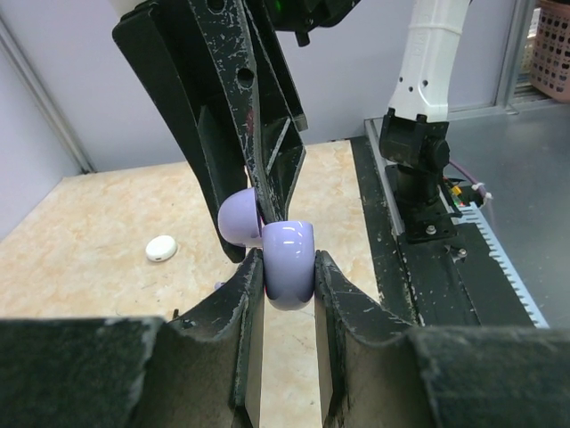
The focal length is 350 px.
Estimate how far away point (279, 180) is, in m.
0.189
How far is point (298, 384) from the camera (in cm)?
36.9
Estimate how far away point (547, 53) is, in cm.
70.9
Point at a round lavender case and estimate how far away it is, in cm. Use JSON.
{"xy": [288, 240], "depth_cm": 12.7}
